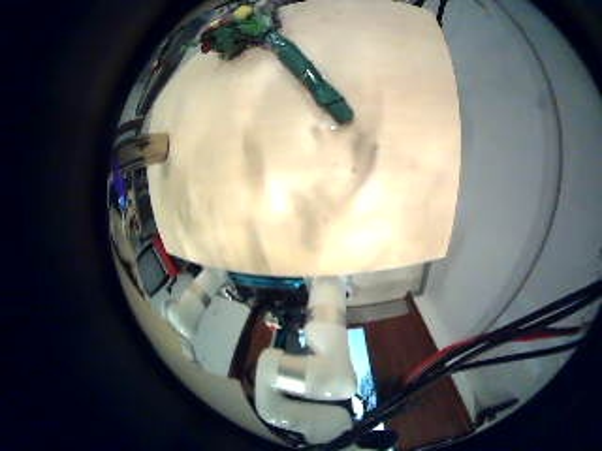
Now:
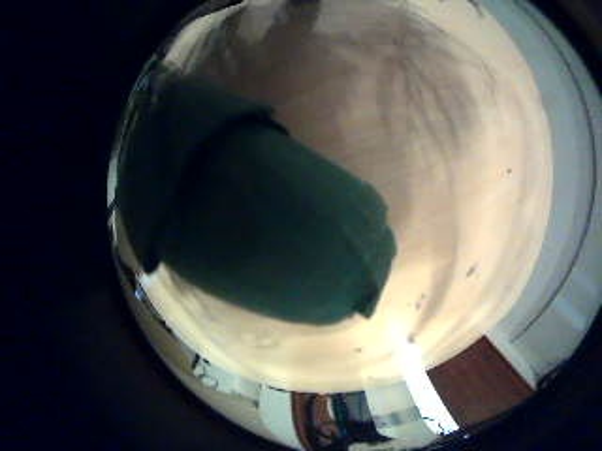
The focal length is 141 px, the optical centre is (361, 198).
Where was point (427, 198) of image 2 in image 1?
[363, 120]
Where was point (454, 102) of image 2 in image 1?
[374, 106]
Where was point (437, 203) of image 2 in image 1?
[364, 122]
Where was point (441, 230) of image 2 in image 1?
[365, 128]
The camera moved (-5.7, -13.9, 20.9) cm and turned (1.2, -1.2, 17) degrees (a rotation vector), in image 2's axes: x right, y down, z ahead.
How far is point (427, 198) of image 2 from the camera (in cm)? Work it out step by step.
Match in image 1: (363, 120)
Lens distortion: too large to triangulate
Depth ≈ 4.5 cm
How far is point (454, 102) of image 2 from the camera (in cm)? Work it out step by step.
Match in image 1: (374, 106)
Lens distortion: too large to triangulate
Depth ≈ 4.0 cm
